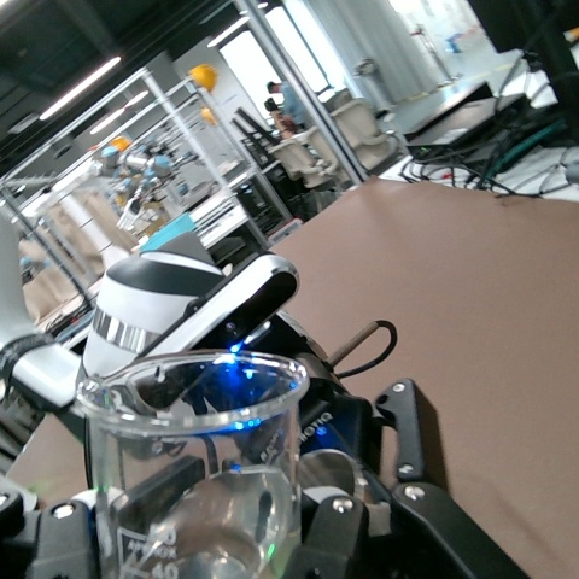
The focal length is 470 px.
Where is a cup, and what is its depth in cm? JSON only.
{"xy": [193, 449], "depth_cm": 9.1}
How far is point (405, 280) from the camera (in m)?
0.682
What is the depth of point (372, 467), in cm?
19.2
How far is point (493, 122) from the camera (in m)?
0.922
